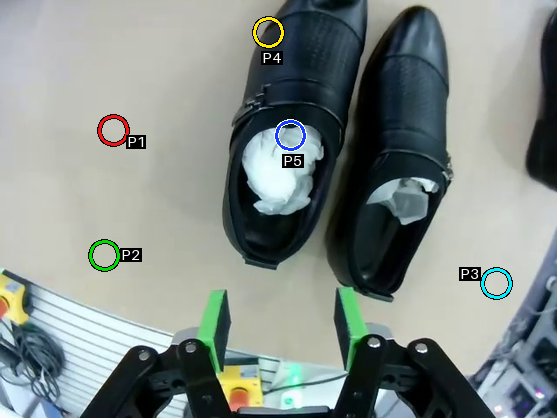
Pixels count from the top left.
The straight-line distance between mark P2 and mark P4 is 0.285 meters.
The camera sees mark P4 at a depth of 0.234 meters.
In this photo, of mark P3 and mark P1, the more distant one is mark P3.
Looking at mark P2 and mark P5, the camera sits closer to mark P5.
